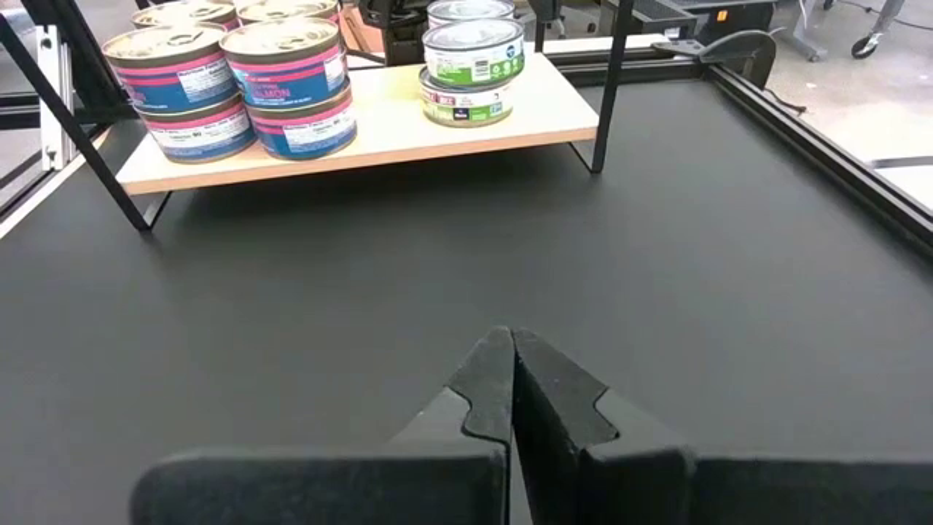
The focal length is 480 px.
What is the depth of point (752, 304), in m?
0.307
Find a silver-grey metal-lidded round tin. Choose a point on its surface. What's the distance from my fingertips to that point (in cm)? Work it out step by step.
Where the fingertips would meet: at (514, 345), depth ≈ 10.9 cm
Silver-grey metal-lidded round tin: at (474, 50), depth ≈ 36.7 cm
Ahead = object depth − fingertip depth = 36.7 − 10.9 = 25.8 cm
Right of the fingertips ≈ -0.6 cm
Down from the fingertips ≈ -18.4 cm
Distance = √(ahead² + right² + down²) = √(25.8² + (-0.6)² + (-18.4)²) = 31.7 cm
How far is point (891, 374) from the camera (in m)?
0.263
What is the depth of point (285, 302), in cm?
32.8
